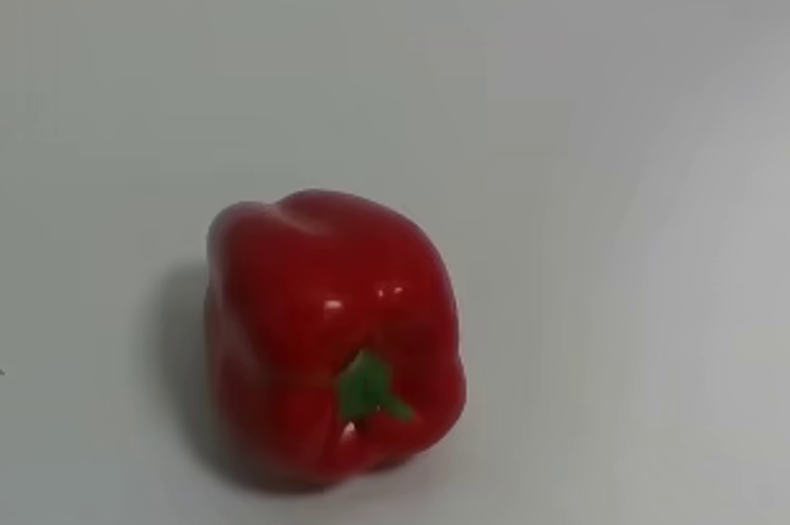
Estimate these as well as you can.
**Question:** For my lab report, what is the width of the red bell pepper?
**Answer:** Maybe 74 mm.

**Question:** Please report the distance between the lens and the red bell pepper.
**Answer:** The camera is 436 mm from the red bell pepper.

